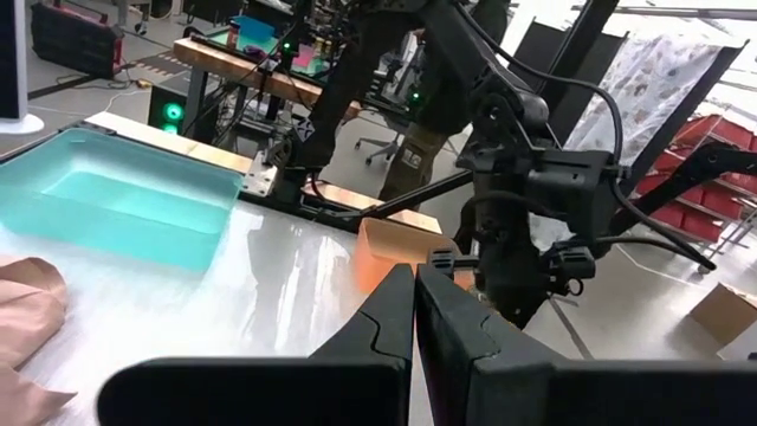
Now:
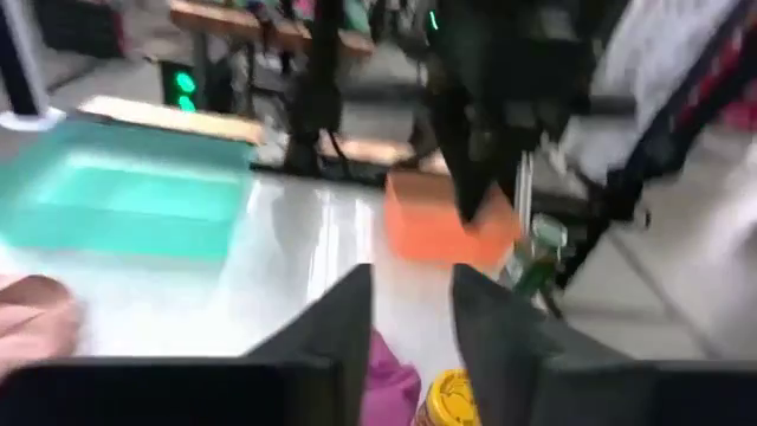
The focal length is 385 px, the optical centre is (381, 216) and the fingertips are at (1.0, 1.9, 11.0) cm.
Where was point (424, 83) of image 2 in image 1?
[398, 146]
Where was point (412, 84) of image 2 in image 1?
[388, 145]
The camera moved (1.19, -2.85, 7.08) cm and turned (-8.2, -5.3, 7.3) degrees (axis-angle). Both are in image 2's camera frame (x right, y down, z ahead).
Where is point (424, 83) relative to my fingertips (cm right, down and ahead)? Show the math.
Match in image 1: (398, 146)
Lens distortion: small
Corrected for the turn = (398, 146) rotated by (8.2, 5.3, -7.3) degrees = (422, 82)
Disparity in x = 422 - 424 = -2 px, too small to triangulate
Estimated depth ≈ 24.7 cm
Right of the camera = (x - centre x) * depth / focal length = (424 - 381) * 24.7 / 385 = 2.8 cm
Down from the camera = (y - centre y) * depth / focal length = (83 - 216) * 24.7 / 385 = -8.5 cm
Offset = (right, down, depth) - fingertips = (2.8, -8.5, 24.7) - (1.0, 1.9, 11.0) = (1.8, -10.4, 13.7) cm
Would closing now pinch that exact spot? no
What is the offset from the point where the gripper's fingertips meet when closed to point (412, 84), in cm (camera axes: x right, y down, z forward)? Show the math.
Match in image 1: (388, 145)
Lens distortion: small
Corrected for the turn = (388, 145) rotated by (8.2, 5.3, -7.3) degrees = (412, 83)
Disparity in y = 83 - 84 = -1 px, too small to triangulate
Estimated depth ≈ 24.7 cm
Right of the camera = (x - centre x) * depth / focal length = (412 - 381) * 24.7 / 385 = 2.0 cm
Down from the camera = (y - centre y) * depth / focal length = (84 - 216) * 24.7 / 385 = -8.5 cm
Offset = (right, down, depth) - fingertips = (2.0, -8.5, 24.7) - (1.0, 1.9, 11.0) = (1.0, -10.4, 13.7) cm
Would closing now pinch that exact spot? no
